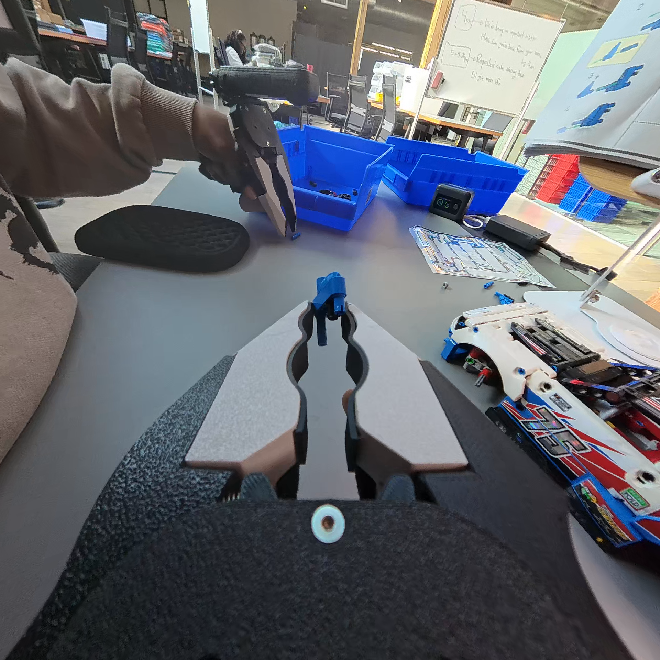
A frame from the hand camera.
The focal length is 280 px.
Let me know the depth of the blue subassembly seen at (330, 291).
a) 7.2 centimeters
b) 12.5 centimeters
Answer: b
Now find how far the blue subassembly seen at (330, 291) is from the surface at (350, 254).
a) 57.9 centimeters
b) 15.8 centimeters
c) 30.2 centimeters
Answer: c
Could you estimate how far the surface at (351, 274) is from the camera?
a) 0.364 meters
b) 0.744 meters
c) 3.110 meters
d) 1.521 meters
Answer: a
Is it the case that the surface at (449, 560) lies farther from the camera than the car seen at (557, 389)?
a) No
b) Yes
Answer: a
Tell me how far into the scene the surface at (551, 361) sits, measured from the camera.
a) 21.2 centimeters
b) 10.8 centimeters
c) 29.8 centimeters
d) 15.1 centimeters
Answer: a
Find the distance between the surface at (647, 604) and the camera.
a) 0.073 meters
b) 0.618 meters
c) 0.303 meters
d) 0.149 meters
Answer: d
